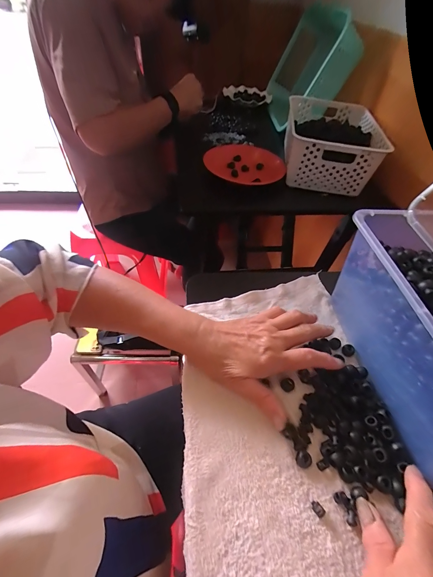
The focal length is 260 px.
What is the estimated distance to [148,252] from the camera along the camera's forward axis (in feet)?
2.92

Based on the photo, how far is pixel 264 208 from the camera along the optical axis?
0.58 metres

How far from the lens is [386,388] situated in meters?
0.29

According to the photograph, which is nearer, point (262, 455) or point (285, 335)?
point (262, 455)

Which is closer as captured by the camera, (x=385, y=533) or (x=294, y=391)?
(x=385, y=533)

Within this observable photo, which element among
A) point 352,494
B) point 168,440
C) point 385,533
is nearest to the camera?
point 385,533

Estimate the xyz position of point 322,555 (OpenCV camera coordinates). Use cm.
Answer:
(9.2, 23.2, 22.7)

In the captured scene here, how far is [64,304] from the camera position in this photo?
30.7cm

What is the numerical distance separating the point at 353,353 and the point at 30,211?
2.04 meters

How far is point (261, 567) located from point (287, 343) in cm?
19.6

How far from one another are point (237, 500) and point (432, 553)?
0.15 m

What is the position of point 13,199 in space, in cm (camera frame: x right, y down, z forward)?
(-129.6, -56.7, 167.2)

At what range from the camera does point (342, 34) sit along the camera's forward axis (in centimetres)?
65.6

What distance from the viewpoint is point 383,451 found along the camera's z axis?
26.3cm

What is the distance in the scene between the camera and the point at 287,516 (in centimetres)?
24.1

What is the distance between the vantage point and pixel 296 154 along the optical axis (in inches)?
22.25

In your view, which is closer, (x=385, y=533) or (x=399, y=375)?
(x=385, y=533)

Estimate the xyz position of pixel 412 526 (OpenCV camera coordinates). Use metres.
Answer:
(0.153, 0.186, 0.204)

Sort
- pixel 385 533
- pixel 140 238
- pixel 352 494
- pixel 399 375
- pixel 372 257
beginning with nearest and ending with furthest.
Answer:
pixel 385 533
pixel 352 494
pixel 399 375
pixel 372 257
pixel 140 238

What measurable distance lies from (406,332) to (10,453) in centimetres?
33.5

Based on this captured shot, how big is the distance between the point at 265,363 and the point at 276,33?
142.5 cm

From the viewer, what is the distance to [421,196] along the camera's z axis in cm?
31.7

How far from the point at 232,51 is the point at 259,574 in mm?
1459
